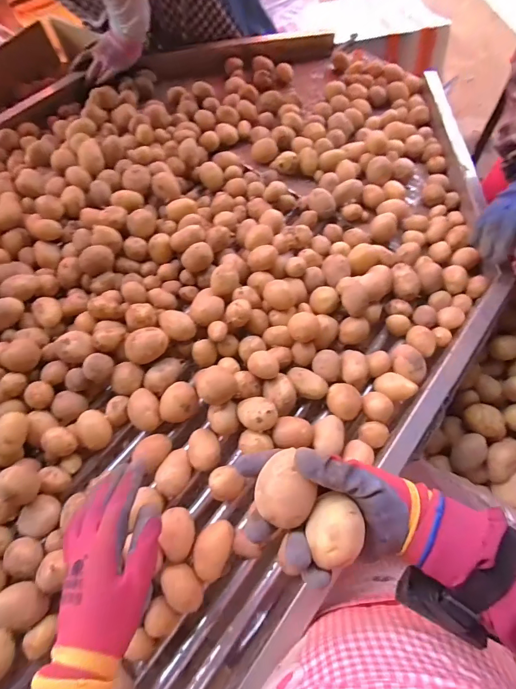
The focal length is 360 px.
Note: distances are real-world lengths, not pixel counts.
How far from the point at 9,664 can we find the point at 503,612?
507mm

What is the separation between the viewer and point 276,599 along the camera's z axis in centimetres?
44.5

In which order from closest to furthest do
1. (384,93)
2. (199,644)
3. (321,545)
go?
(321,545), (199,644), (384,93)

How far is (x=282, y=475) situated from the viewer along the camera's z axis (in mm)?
288

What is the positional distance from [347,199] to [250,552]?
23.54 inches

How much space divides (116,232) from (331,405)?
1.459 ft

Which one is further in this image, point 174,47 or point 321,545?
point 174,47

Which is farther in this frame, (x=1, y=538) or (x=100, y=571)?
(x=1, y=538)

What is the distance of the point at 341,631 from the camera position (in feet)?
1.108

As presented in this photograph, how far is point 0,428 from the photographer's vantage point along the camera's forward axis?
46.4 centimetres

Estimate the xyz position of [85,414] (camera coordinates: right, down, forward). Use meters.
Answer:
(-0.234, 0.095, 0.492)

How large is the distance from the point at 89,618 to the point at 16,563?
0.698 ft

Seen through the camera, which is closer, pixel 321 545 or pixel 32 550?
pixel 321 545

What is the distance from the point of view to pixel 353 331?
21.58 inches

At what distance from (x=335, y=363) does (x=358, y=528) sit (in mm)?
277

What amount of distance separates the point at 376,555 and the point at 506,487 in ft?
1.310

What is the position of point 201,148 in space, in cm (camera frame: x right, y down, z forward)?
(-11.3, -39.4, 72.9)

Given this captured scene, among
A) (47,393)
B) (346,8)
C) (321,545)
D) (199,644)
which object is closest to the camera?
(321,545)

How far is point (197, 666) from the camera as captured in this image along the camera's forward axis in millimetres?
415

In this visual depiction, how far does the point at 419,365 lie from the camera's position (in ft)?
1.736

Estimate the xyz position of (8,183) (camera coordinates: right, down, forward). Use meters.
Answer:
(-0.470, -0.303, 0.683)

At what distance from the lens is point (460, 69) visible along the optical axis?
1806 millimetres

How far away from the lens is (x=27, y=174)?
0.654m
